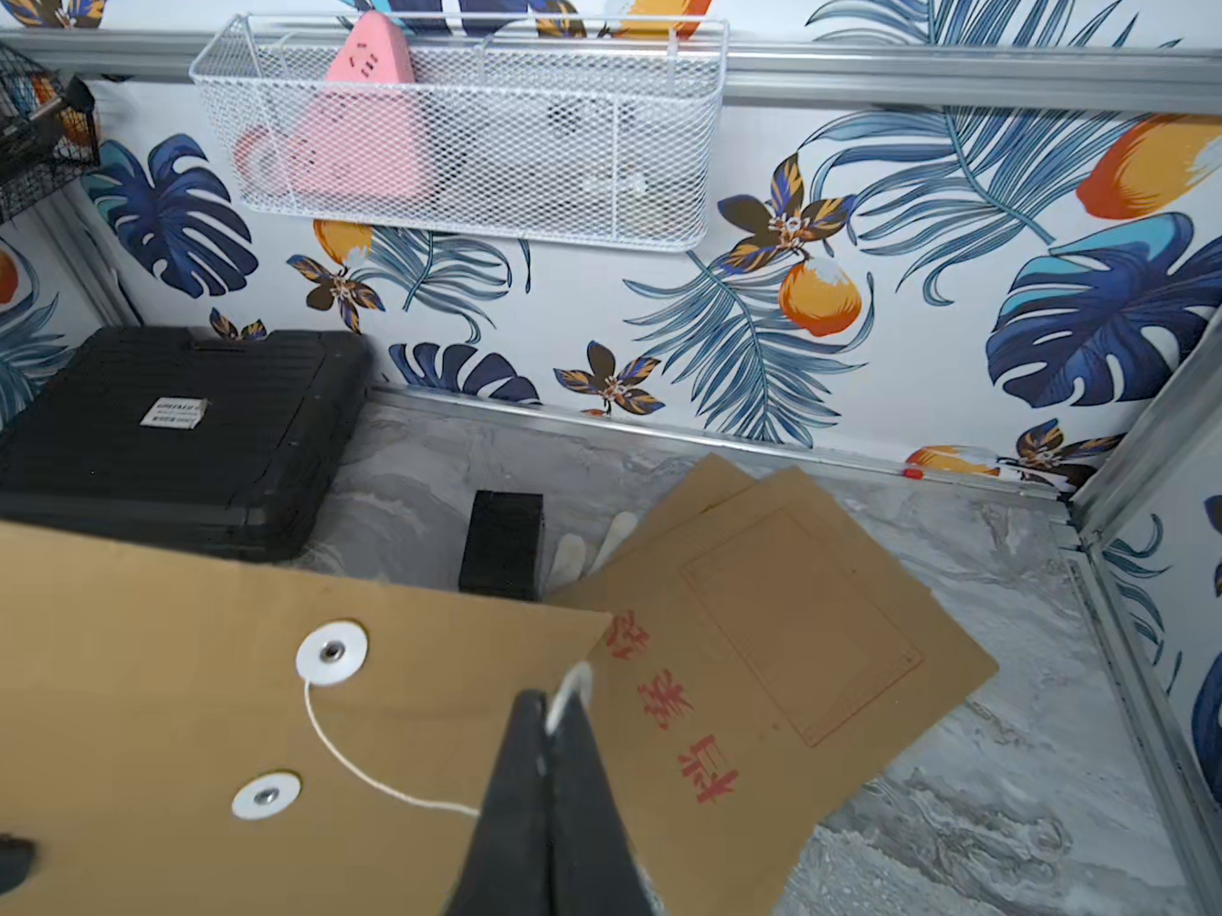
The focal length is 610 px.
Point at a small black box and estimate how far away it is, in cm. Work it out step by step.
Location: (502, 543)
Edge pixels: (466, 542), (539, 547)
Apparent size = √((539 - 466)² + (547 - 542)²) = 73 px
Real size ≈ 7.0 cm
Depth = focal length × real size / apparent size = 610 × 7.0 / 73 = 58.5 cm
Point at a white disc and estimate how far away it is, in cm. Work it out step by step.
Location: (332, 654)
Edge pixels: (298, 670), (366, 636)
Apparent size = √((366 - 298)² + (670 - 636)²) = 76 px
Real size ≈ 2.7 cm
Depth = focal length × real size / apparent size = 610 × 2.7 / 76 = 21.7 cm
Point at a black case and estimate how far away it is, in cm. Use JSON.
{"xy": [216, 487], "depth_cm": 60.9}
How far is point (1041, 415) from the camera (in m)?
0.625
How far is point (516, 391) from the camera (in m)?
0.797
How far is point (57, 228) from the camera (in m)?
0.768
